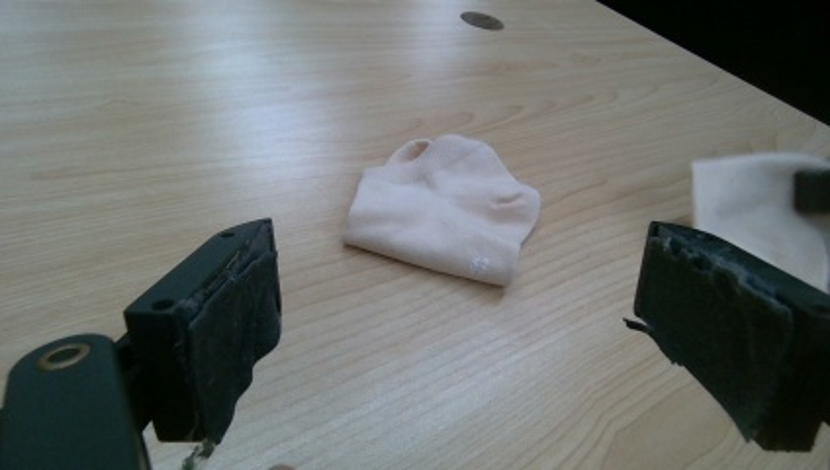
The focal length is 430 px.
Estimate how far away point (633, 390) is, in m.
0.177
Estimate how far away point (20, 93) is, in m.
0.236
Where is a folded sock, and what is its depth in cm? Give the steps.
Position in the image: (445, 208)
Edge pixels: (363, 177), (531, 229)
Size in the image = √((531 − 363)² + (229 − 177)²) = 176 px
Physical size ≈ 9.3 cm
Depth = focal length × physical size ÷ size in the image = 430 × 9.3 ÷ 176 = 22.7 cm
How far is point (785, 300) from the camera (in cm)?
6.2
